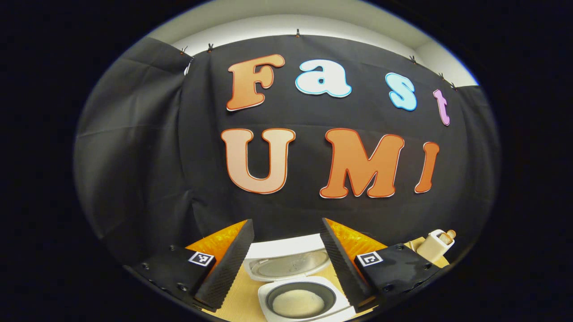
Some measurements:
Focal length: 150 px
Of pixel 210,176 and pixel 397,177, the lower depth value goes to pixel 397,177.
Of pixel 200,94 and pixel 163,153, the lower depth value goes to pixel 163,153.
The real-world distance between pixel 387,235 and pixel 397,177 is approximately 381 mm.
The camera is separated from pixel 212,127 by 620 mm.
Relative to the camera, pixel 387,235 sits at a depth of 537 mm.
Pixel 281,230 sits 617 mm from the camera.
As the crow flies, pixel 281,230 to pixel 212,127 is 660 mm.
